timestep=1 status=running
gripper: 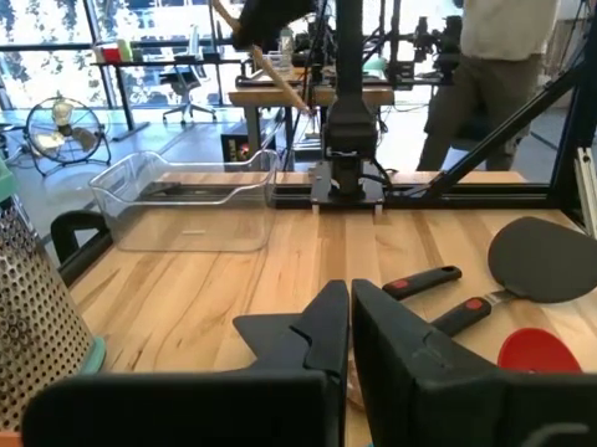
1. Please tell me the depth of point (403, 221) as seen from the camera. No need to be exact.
about 647 mm
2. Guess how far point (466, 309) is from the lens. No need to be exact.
about 415 mm
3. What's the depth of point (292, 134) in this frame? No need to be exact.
about 2813 mm
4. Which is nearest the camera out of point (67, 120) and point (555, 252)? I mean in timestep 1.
point (555, 252)
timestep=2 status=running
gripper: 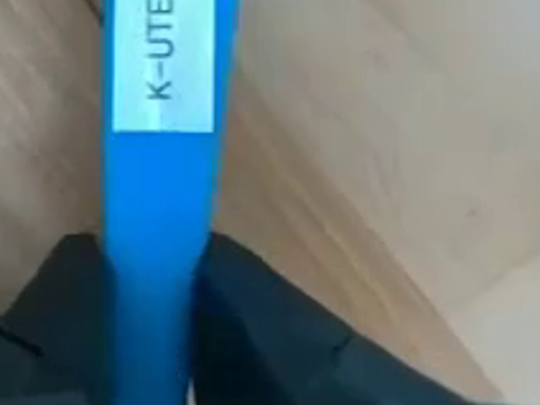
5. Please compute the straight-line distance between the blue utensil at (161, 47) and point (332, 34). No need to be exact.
about 28 mm
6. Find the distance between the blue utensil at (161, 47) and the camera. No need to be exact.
about 92 mm
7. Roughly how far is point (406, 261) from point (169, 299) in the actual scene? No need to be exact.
about 37 mm
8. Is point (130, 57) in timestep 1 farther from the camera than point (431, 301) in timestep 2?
yes
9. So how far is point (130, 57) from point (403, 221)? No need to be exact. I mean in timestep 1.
about 3974 mm
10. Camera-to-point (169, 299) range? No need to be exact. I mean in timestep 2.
about 97 mm
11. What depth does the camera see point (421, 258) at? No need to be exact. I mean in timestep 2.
about 119 mm
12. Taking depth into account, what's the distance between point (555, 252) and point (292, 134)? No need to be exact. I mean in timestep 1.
about 2458 mm
